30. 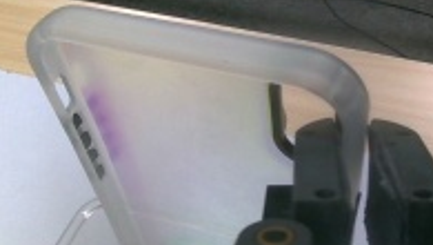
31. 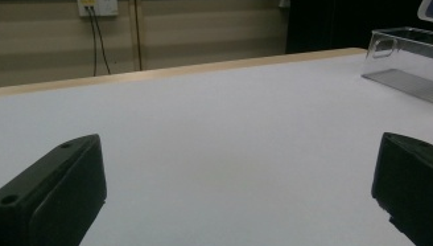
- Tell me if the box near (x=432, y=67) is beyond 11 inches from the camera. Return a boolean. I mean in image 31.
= true
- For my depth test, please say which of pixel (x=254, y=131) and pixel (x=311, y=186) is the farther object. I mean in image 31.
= pixel (x=254, y=131)
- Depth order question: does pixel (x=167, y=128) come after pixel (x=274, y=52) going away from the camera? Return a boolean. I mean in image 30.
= true
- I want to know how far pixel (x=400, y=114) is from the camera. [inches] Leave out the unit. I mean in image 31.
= 14.2
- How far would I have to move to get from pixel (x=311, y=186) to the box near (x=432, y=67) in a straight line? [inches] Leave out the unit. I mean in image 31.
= 11.2
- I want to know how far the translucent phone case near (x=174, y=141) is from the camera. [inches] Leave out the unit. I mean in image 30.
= 4.4
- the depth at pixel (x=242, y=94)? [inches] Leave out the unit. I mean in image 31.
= 15.5
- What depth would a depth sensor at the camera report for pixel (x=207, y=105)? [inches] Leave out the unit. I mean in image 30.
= 3.8
